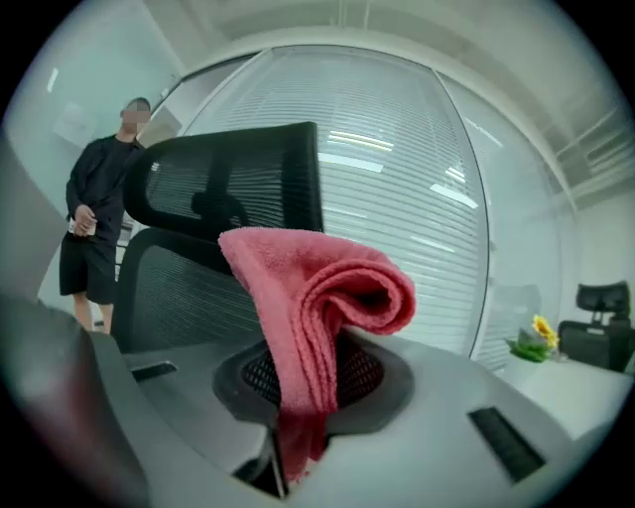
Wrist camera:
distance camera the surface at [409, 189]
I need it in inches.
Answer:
13 in.
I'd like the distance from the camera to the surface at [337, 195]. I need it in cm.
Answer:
34 cm.
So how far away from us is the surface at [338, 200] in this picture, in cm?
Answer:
34 cm.
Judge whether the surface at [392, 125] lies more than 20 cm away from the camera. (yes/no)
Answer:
Yes.
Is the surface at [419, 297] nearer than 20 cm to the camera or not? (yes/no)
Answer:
No.
